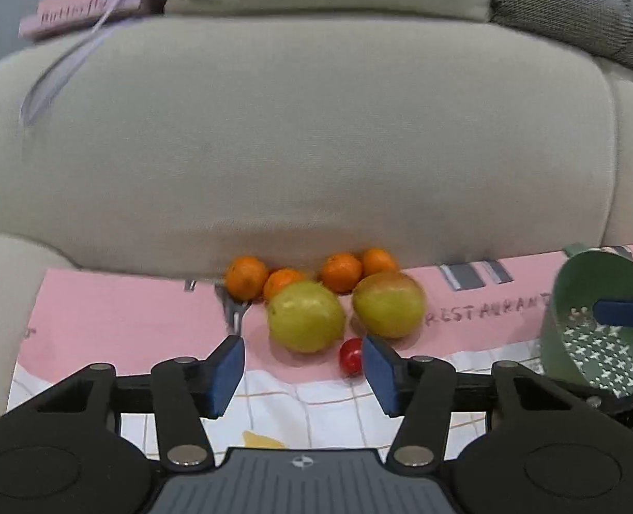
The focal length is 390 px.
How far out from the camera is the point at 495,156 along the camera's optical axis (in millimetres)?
408

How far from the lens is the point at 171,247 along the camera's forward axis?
1.351ft

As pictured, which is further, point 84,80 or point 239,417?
point 84,80

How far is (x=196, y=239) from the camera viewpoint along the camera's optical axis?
40.9 cm

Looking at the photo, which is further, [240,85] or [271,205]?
[271,205]

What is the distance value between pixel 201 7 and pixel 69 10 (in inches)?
7.58

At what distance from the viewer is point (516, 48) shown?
15.25 inches

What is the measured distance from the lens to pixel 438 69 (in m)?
0.376

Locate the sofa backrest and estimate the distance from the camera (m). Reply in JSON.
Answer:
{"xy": [279, 154], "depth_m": 0.384}

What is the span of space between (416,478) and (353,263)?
358 mm

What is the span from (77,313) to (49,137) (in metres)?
0.203

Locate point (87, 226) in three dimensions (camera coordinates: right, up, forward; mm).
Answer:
(-269, 35, 395)

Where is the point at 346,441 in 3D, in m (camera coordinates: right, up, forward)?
(0.025, -0.147, 0.282)

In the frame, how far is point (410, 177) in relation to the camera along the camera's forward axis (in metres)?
0.406

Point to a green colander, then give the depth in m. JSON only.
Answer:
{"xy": [610, 361], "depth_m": 0.326}

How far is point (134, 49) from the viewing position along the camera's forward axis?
1.124 ft

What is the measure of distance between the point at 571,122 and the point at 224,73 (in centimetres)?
43.6

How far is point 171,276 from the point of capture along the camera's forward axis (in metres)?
0.428

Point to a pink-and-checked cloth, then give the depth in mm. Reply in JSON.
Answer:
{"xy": [119, 319], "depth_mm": 344}

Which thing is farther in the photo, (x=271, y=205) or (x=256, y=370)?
(x=271, y=205)
